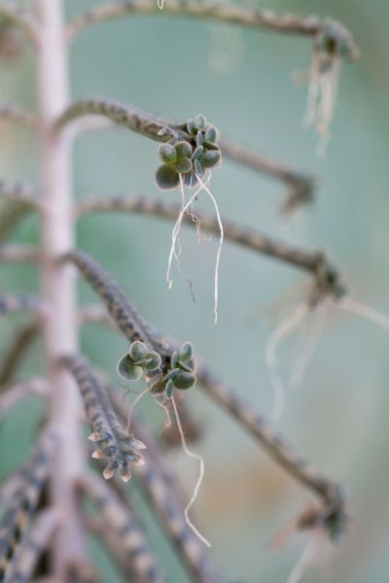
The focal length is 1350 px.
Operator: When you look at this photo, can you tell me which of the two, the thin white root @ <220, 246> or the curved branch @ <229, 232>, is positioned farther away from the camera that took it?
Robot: the curved branch
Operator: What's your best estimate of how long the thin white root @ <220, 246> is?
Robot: about 2.7 cm
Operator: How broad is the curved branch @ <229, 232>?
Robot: about 0.4 cm
